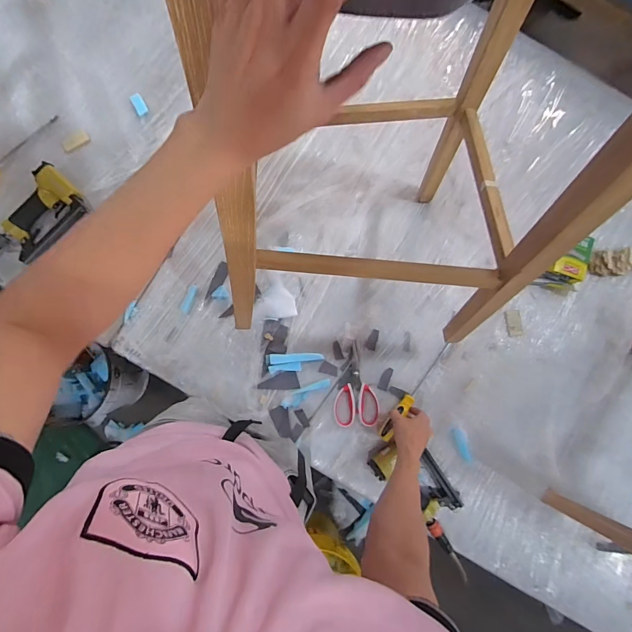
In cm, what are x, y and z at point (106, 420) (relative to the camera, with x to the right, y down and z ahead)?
(-76.5, 38.2, 132.9)

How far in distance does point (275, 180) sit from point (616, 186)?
26.43 inches

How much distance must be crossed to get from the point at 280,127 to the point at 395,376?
684 millimetres

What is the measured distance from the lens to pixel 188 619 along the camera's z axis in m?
0.179

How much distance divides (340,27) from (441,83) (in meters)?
0.288

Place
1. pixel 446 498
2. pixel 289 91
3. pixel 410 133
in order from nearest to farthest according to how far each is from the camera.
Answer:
pixel 289 91 → pixel 446 498 → pixel 410 133

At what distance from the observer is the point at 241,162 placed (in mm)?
273

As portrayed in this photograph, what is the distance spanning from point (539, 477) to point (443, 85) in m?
0.950

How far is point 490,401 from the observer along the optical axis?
85.7 centimetres

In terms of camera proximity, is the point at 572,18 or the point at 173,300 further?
the point at 572,18

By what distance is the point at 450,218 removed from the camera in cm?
89.2

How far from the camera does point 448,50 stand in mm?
931

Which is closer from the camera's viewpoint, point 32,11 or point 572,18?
point 32,11

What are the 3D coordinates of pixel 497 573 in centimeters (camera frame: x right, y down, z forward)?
(41.0, 58.4, 83.0)

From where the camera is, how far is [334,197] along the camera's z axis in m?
0.873

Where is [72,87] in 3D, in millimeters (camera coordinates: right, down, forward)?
(-553, -517, 846)

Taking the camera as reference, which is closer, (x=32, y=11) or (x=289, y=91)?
(x=289, y=91)

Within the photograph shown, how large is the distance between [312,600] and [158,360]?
0.683m

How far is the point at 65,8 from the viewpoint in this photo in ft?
2.792

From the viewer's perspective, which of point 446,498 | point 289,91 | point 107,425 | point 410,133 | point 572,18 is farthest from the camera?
point 572,18

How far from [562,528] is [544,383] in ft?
1.085

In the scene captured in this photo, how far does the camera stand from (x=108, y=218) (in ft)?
0.923

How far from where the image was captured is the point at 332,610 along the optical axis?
23.8cm
